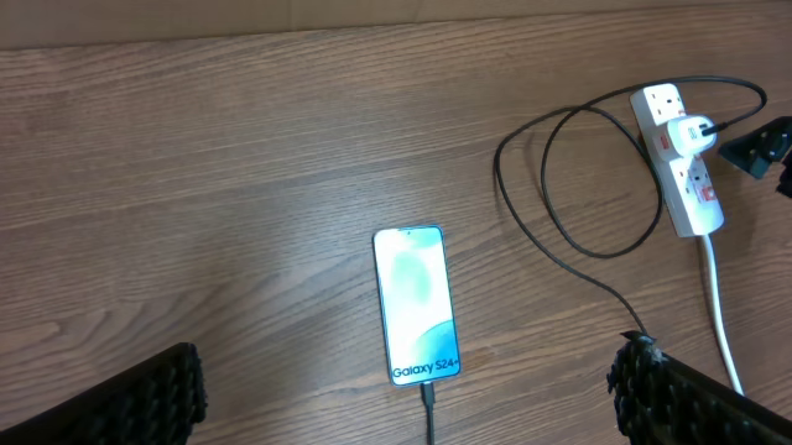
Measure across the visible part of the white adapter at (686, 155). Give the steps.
True size ≈ 20.2 cm
Edge pixels: (662, 85), (712, 231)
Size in the image = √((712 − 662)² + (231 − 85)²) = 154 px
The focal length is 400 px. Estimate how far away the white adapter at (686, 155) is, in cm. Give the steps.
Distance = focal length × true size ÷ size in the image = 400 × 20.2 ÷ 154 = 52.5 cm
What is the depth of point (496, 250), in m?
0.460
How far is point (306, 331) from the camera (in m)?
0.394
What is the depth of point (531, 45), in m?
0.522
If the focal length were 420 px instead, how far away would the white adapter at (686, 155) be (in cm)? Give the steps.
Distance = focal length × true size ÷ size in the image = 420 × 20.2 ÷ 154 = 55.1 cm
